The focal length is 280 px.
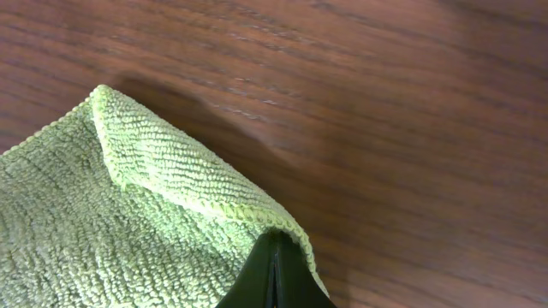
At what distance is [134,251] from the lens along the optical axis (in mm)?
102

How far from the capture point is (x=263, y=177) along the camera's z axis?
0.096m

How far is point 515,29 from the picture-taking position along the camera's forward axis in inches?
3.21

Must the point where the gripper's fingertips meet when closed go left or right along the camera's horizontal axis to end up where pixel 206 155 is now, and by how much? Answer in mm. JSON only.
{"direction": "left", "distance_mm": 22}

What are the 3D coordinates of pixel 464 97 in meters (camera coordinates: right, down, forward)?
(0.060, -0.017, 0.085)

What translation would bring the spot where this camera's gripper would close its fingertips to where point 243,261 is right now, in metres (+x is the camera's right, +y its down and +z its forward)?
(-0.009, 0.003, 0.001)

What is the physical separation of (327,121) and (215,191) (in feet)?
0.141

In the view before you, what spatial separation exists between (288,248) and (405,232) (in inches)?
1.65

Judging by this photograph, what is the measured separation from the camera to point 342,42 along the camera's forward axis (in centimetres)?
8.8

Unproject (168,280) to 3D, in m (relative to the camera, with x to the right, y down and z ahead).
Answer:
(-0.037, 0.046, 0.099)

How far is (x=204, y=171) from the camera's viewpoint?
9.2 centimetres

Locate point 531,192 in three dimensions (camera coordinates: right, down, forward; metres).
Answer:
(0.081, 0.013, 0.086)

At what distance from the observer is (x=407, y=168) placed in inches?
3.53

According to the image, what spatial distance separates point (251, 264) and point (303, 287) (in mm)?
16

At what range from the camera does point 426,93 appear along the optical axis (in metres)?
0.086

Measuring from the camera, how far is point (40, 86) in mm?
102

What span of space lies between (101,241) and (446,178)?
123 millimetres

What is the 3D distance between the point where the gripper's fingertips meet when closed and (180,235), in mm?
33

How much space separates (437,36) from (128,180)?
0.114 metres

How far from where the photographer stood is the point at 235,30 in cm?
9.1

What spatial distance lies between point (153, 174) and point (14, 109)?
0.061 m
